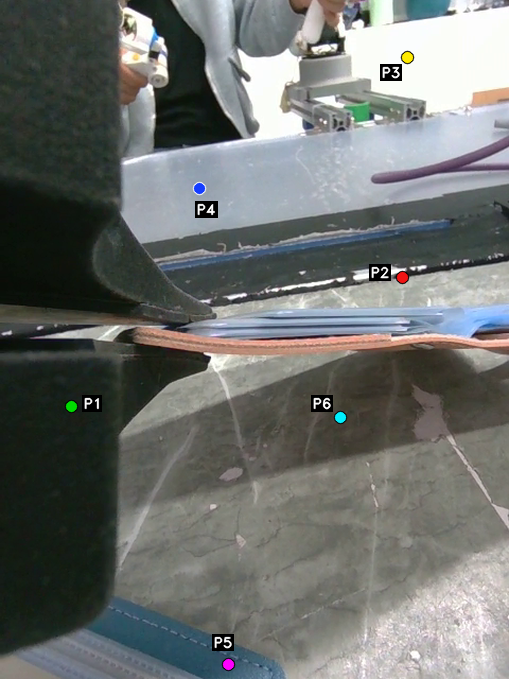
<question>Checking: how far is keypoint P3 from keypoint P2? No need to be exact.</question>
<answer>259 cm.</answer>
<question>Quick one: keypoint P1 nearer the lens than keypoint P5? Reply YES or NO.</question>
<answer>YES.</answer>
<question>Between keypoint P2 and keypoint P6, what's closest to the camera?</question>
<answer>Keypoint P6.</answer>
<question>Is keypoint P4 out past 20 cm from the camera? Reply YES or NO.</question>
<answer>YES.</answer>
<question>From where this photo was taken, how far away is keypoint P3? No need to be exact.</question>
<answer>237 cm.</answer>
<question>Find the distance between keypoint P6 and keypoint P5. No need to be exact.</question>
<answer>10 cm.</answer>
